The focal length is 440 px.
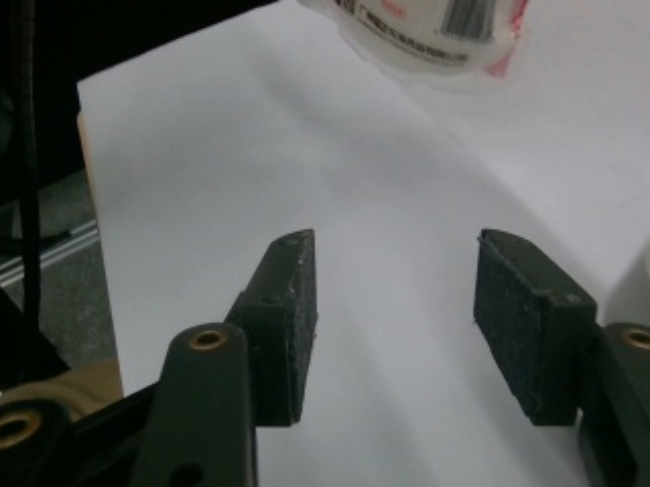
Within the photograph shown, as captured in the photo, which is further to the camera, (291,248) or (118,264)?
(118,264)

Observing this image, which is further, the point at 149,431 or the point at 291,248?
the point at 291,248

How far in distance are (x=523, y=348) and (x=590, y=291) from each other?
149mm

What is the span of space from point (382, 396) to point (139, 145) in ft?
0.876

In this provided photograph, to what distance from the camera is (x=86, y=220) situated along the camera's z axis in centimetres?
130.0

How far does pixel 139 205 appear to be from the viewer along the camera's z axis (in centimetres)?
31.0

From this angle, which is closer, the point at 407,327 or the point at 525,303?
the point at 525,303

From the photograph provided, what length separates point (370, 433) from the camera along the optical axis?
0.621 ft

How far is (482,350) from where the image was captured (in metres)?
0.197

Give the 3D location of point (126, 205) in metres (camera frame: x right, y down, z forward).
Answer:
(-0.134, -0.026, 0.313)

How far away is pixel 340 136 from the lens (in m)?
0.301

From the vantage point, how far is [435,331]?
0.207 metres

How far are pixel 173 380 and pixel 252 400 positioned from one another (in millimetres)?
11

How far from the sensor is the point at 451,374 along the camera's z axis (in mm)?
194

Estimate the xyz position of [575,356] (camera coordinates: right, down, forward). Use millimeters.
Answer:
(42, 19, 71)

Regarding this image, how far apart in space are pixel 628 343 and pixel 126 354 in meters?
0.240

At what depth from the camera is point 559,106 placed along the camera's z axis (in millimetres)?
271
